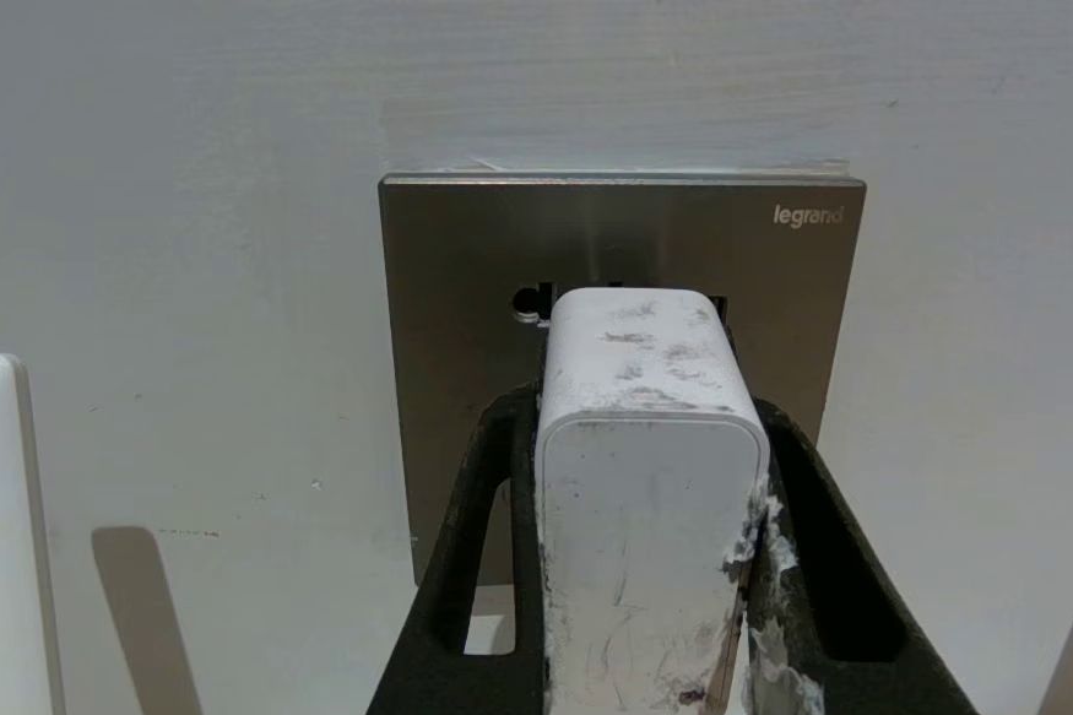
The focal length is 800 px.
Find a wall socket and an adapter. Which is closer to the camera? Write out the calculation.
Wall socket: at (469, 307), depth: about 13.9 cm
Adapter: at (649, 515), depth: about 8.9 cm
Compare the depths: 8.9 < 13.9
Closer to the camera: adapter
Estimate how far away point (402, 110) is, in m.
0.132
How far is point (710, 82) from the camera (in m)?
0.131
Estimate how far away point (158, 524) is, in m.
0.173
